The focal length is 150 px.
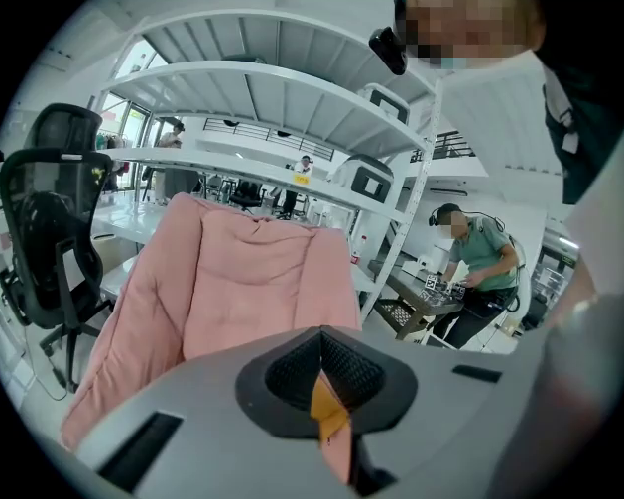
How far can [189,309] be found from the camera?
0.366 meters

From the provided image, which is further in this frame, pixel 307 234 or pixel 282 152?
pixel 282 152

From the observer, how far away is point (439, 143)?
2592mm

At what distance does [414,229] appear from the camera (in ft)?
13.191

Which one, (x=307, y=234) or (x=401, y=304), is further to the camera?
(x=401, y=304)

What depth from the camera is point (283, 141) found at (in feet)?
14.330

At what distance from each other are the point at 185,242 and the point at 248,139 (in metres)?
5.650

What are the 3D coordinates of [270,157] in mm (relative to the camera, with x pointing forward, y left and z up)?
(4618, 1455, 3194)

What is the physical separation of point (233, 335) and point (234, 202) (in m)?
2.361

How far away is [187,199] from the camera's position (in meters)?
0.399

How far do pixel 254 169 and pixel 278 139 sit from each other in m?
5.216

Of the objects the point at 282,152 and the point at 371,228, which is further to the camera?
the point at 282,152

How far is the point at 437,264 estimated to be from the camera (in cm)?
305.8

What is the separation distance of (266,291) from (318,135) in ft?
3.524

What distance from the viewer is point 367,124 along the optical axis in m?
0.610

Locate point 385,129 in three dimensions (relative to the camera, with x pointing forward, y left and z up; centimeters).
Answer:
(58.0, -36.2, 60.1)

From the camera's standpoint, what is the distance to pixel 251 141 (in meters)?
4.249
